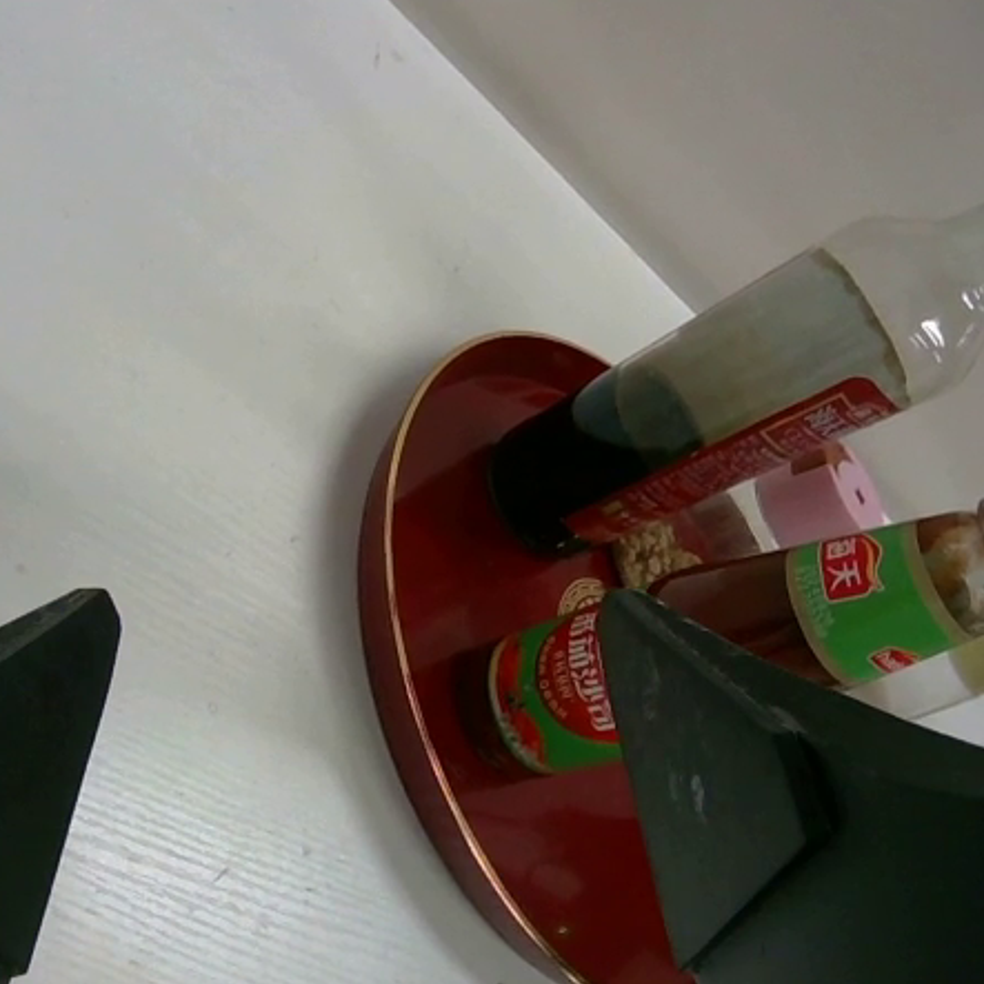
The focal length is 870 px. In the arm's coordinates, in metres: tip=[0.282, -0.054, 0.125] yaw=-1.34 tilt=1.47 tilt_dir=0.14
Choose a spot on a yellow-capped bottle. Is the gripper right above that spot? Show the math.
Yellow-capped bottle: at (931, 600)
Spot straight below the gripper: (72, 756)
Gap right in the image ≈ 0.147 m
Gap up in the image ≈ 0.029 m
Image right, in the arm's axes = (cos(yaw), sin(yaw)) = (cos(-1.34), sin(-1.34)) = (0.229, -0.973)
Image up, in the arm's axes = (-sin(yaw), cos(yaw)) = (0.973, 0.229)
Move = gap right × image right + gap up × image up = 0.147 × (0.229, -0.973) + 0.029 × (0.973, 0.229) = (0.062, -0.136) m
Target = tip + move = (0.282, -0.054) + (0.062, -0.136) = (0.344, -0.190) m
Length of the move = √(0.062² + (-0.136)²) = 0.149 m
Lined up (within 0.02 m)? 0.149 ≥ 0.02, so no
